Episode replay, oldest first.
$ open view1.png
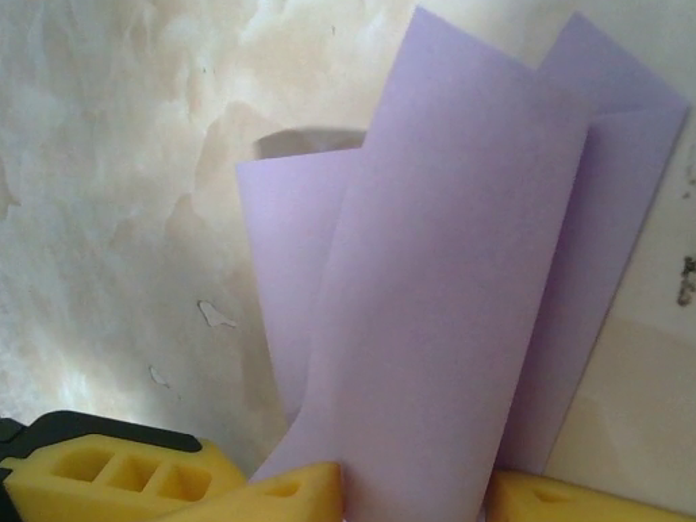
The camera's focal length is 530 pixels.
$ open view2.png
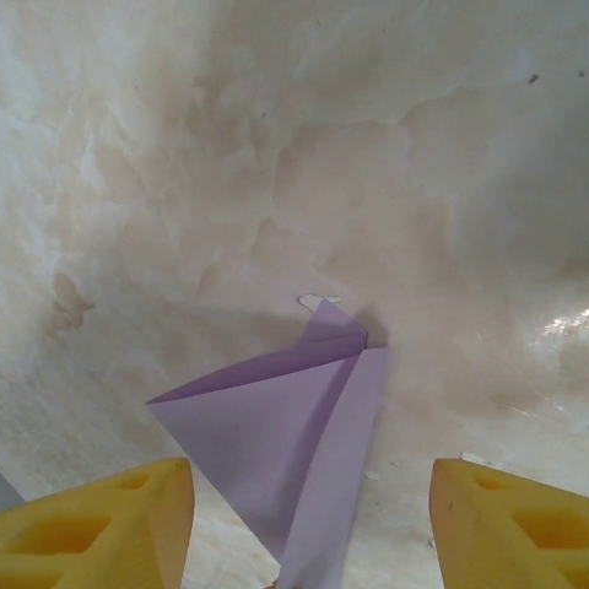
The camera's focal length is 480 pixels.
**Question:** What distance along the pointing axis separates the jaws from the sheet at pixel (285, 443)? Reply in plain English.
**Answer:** Something like 6.2 centimetres.

